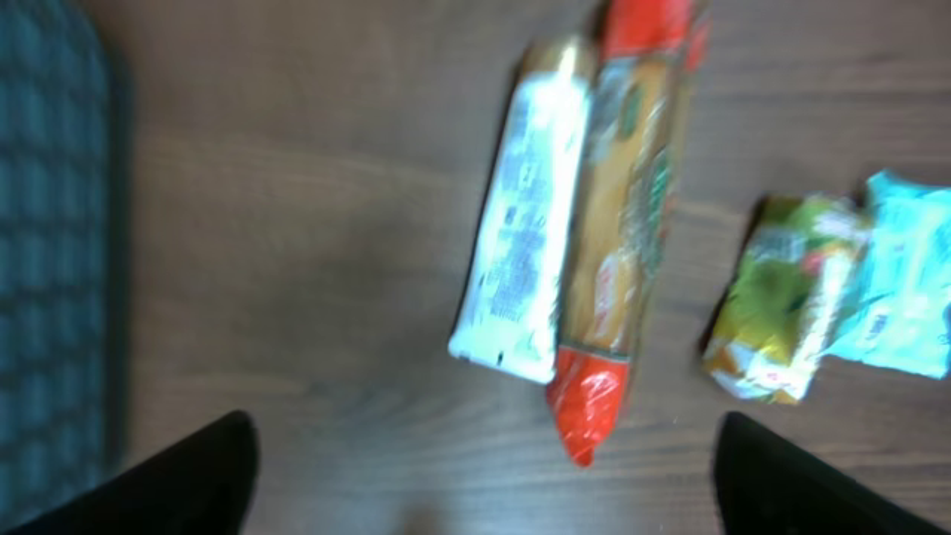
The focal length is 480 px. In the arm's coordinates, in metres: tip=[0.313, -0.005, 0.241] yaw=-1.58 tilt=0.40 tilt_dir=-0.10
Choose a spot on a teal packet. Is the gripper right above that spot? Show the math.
Teal packet: pixel (893, 333)
Spot straight below the gripper: (463, 297)
Gap right in the picture ≈ 0.297 m
Gap up in the picture ≈ -0.022 m
Picture right, in the arm's axes = (cos(yaw), sin(yaw)) = (cos(-1.58), sin(-1.58)) = (-0.009, -1.000)
Picture up, in the arm's axes = (-sin(yaw), cos(yaw)) = (1.000, -0.009)
Move = gap right × picture right + gap up × picture up = 0.297 × (-0.009, -1.000) + (-0.022) × (1.000, -0.009) = (-0.025, -0.297) m
Goal = tip + move = (0.313, -0.005) + (-0.025, -0.297) = (0.288, -0.302) m
Distance to move = √((-0.025)² + (-0.297)²) = 0.298 m
Lined up (within 0.02 m)? 0.298 ≥ 0.02, so no
